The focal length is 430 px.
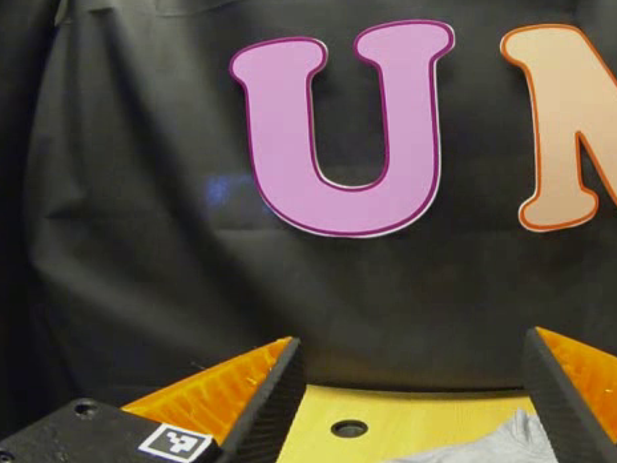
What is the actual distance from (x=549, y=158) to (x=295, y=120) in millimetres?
357

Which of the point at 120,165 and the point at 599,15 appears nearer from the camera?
the point at 599,15

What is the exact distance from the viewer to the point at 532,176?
1.633 feet

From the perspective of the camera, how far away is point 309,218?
60.6 centimetres

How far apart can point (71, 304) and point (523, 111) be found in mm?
815

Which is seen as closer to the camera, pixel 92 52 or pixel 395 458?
pixel 395 458

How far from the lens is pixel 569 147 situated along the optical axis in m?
0.469

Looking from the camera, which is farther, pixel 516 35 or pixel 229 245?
pixel 229 245

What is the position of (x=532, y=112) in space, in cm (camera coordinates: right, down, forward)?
(29.3, -17.3, 48.2)

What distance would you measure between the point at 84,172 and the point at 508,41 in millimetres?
706

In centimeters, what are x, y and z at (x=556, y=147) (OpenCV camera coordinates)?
(32.1, -11.7, 47.6)

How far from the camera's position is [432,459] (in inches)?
18.04

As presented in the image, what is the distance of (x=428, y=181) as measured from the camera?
0.539m

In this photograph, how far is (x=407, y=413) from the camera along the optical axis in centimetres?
59.9

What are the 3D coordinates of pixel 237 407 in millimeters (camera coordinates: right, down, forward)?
(-22, 56, 109)

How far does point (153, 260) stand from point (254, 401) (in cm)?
61.8

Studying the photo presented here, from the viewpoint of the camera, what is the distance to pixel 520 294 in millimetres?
542

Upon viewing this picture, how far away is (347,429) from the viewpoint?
581 mm

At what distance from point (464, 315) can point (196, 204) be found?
17.29 inches

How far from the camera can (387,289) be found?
0.600 m

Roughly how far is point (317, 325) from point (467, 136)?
0.387m
